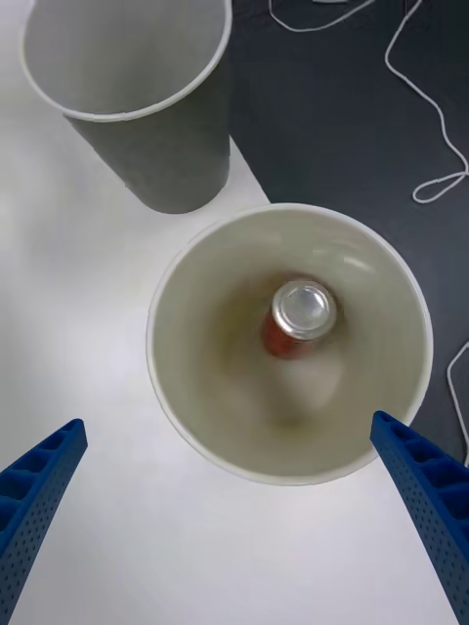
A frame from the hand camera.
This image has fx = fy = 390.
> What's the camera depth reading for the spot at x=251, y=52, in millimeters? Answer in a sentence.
The spot at x=251, y=52 is at a depth of 1169 mm.
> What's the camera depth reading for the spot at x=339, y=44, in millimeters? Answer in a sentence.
In this image, the depth of the spot at x=339, y=44 is roughly 1181 mm.
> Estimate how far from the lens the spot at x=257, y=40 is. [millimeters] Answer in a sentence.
Measured from the camera, the spot at x=257, y=40 is 1182 mm away.
